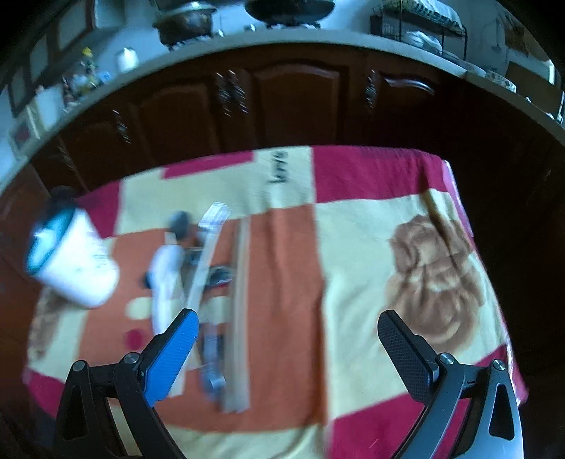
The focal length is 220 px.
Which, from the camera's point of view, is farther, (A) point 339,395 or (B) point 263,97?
(B) point 263,97

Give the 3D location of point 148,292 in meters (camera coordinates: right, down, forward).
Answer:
(-0.172, 0.053, 0.234)

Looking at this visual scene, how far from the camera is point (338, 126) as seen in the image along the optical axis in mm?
601

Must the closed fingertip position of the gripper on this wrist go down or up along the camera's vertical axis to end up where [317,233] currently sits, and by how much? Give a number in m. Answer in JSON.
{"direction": "up", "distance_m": 0.059}

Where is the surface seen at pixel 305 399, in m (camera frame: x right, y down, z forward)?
(0.018, 0.130, 0.159)

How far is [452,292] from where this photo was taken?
20.1 centimetres

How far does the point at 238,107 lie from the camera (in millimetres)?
544

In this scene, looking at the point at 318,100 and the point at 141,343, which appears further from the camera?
the point at 318,100

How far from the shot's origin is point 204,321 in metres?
0.210

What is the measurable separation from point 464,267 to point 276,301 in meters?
0.248

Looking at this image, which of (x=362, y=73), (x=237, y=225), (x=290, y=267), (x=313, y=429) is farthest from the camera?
(x=362, y=73)

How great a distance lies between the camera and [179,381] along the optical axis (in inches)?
6.67

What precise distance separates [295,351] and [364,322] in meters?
0.074

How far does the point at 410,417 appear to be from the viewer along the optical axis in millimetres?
132

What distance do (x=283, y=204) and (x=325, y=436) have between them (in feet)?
0.904

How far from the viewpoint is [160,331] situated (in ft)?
0.635

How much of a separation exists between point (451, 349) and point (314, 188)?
0.882 ft

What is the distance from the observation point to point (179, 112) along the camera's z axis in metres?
0.528

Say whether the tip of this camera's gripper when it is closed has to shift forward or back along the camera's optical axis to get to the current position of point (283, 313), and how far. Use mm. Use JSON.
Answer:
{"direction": "forward", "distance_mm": 84}

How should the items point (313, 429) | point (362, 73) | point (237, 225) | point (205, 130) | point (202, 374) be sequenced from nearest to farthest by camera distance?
point (313, 429) → point (202, 374) → point (237, 225) → point (362, 73) → point (205, 130)

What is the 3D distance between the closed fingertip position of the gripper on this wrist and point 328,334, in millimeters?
88

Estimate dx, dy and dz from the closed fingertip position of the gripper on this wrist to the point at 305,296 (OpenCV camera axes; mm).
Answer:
(21, 11, 94)

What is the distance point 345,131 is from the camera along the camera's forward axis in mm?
612

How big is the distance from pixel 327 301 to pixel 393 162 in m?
0.247

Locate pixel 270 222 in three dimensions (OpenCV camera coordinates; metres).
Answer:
(-0.018, -0.036, 0.284)

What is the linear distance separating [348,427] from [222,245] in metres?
0.248
